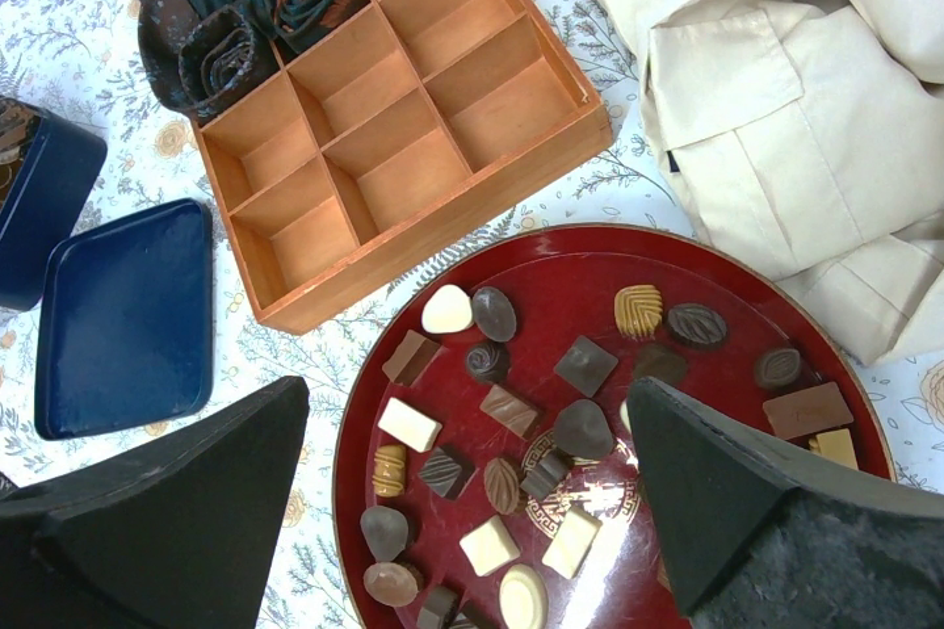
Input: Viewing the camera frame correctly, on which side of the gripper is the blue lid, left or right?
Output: left
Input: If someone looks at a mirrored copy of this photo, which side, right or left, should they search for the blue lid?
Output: right
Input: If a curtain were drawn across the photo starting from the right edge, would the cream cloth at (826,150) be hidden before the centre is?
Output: yes
